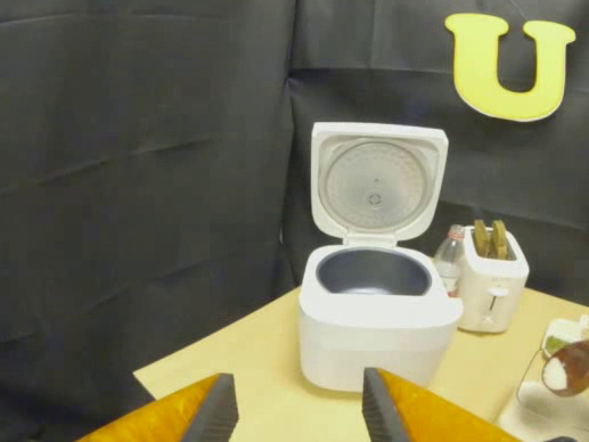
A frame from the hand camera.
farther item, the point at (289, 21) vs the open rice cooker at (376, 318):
the point at (289, 21)
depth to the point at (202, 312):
1236 millimeters
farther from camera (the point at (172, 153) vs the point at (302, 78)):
the point at (302, 78)
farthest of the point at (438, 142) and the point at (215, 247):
the point at (215, 247)
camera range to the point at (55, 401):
803 millimeters
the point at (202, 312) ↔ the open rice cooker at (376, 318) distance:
898 millimeters
